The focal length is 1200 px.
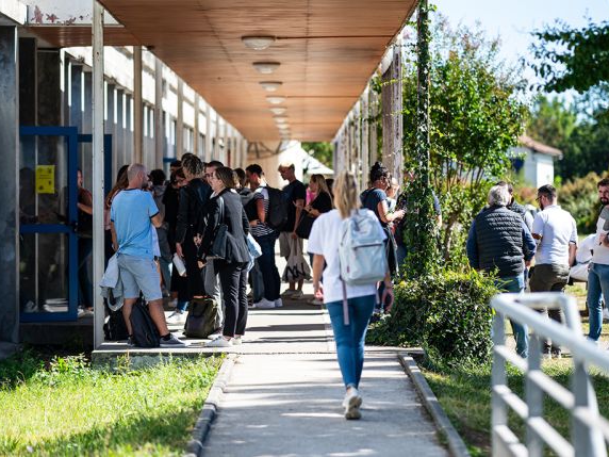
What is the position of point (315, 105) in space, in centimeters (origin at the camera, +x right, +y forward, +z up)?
(26, 2767, 283)

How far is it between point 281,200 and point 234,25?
302 centimetres

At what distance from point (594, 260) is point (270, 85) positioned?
9990 mm

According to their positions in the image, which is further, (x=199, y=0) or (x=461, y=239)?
(x=461, y=239)

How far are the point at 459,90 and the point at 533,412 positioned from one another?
55.4ft

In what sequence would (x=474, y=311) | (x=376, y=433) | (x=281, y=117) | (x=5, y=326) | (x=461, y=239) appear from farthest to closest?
1. (x=281, y=117)
2. (x=461, y=239)
3. (x=5, y=326)
4. (x=474, y=311)
5. (x=376, y=433)

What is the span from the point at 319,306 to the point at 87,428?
8281 mm

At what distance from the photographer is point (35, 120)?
50.6 feet

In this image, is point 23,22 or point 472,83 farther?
point 472,83

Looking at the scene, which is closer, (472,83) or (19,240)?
(19,240)

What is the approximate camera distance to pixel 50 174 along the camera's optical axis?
1501cm

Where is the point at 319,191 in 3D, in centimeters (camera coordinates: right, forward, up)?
(22, 1676, 52)

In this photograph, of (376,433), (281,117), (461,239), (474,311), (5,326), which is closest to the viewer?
(376,433)

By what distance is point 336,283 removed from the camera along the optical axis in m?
8.39

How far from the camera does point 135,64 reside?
63.7ft

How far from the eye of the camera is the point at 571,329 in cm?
500

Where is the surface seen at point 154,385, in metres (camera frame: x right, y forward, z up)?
(-1.30, 10.40, -1.36)

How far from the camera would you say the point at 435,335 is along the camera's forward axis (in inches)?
473

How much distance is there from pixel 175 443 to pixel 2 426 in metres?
2.52

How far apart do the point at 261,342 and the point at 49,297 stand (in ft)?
13.6

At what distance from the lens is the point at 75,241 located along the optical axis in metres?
14.5

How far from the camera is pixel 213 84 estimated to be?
21881mm

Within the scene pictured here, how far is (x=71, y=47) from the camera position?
16.7 meters
